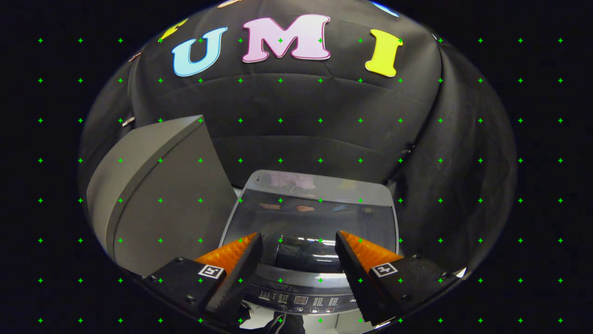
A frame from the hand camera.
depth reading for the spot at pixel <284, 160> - 33.4 inches
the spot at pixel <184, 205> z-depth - 7.0 inches
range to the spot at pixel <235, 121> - 25.9 inches
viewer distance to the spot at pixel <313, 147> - 30.2 inches
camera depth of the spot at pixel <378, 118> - 23.8 inches
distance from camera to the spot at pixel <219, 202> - 11.5 inches
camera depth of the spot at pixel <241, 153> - 32.1 inches
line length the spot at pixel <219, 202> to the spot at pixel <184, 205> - 4.5 inches
